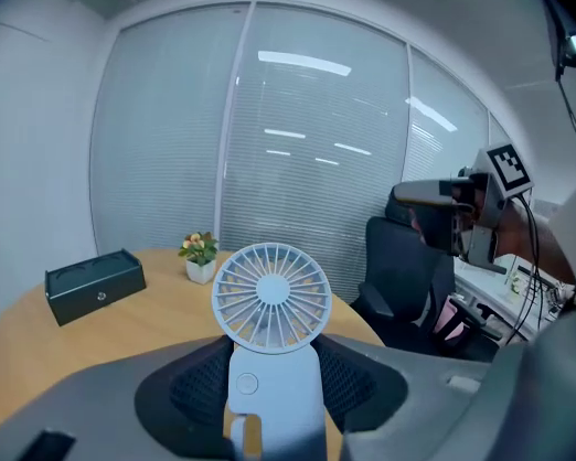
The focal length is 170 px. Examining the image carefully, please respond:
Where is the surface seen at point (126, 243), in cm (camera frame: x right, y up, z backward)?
(-117.8, -6.2, -90.8)

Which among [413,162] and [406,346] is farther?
[413,162]

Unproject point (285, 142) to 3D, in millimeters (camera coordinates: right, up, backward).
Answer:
(-11, 501, -907)

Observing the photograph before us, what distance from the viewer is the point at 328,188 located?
98.5 centimetres

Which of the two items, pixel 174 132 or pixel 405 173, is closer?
pixel 174 132

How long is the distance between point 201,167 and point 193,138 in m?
0.182

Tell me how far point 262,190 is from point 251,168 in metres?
0.141

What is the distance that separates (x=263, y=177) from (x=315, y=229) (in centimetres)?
44.1

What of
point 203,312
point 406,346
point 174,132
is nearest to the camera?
point 203,312

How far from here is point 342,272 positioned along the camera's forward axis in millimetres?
1102

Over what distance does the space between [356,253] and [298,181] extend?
603mm

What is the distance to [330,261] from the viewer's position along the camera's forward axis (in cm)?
107.7

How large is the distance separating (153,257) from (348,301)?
49.11 inches

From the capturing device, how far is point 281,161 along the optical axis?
3.046 ft

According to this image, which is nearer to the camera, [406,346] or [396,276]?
[406,346]

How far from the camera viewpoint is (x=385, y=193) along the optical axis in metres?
1.021

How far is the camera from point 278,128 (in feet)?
2.900

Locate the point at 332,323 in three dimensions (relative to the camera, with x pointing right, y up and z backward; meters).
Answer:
(0.115, -0.229, -0.371)

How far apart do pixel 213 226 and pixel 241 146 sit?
19.64 inches

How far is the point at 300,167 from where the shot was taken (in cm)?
94.6

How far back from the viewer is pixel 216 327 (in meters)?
0.294

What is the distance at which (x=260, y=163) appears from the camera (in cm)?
92.0

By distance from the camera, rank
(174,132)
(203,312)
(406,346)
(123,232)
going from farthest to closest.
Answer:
(123,232) → (174,132) → (406,346) → (203,312)
